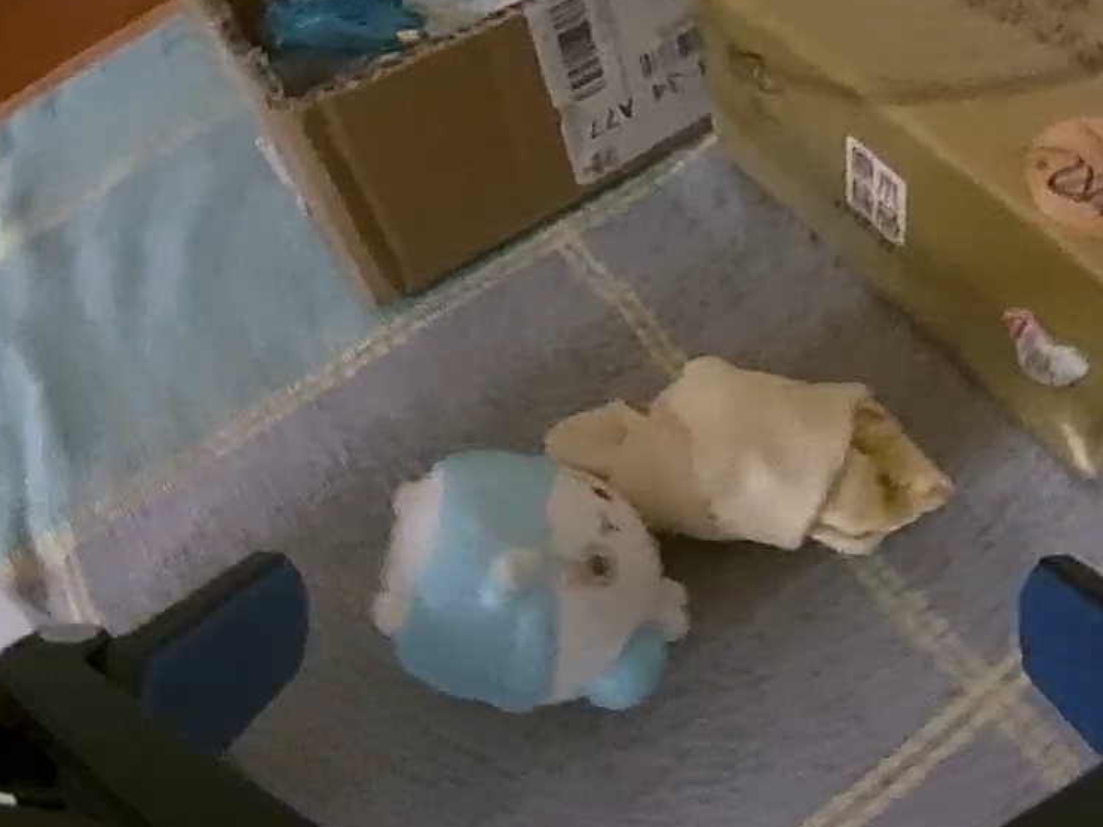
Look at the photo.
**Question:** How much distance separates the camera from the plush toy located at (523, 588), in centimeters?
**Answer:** 17.6 cm

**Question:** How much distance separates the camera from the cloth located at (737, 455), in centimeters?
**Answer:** 19.6 cm

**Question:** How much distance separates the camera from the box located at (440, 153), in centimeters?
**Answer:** 24.6 cm

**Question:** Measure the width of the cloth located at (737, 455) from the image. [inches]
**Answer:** 1.2 in

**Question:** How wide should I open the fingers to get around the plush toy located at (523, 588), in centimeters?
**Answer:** 5.5 cm

